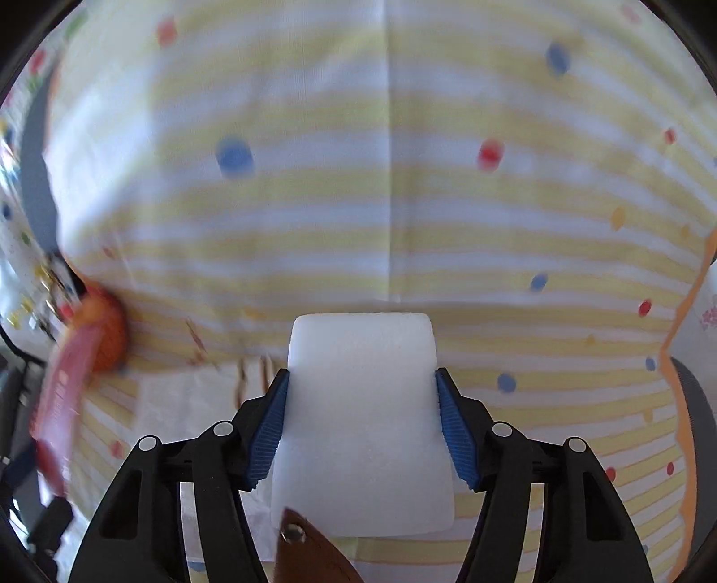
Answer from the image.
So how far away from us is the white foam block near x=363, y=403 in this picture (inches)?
4.3 inches
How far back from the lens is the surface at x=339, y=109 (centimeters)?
7.7 centimeters
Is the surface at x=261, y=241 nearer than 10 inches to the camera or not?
Yes
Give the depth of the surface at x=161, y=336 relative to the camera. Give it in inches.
8.0 inches
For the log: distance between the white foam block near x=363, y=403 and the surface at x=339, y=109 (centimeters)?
11.3 centimeters
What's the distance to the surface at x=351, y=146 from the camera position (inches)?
3.4 inches
